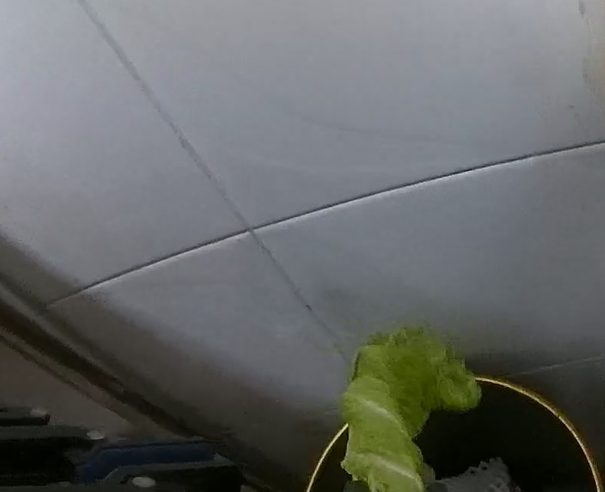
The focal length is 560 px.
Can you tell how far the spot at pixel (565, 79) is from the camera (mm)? 241 mm
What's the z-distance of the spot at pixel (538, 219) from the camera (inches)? 12.4 in
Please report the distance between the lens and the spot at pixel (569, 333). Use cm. 40.7 cm
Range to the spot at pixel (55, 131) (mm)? 271 mm
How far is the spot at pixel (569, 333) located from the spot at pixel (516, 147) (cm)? 20.4 cm
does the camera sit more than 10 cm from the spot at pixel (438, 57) Yes
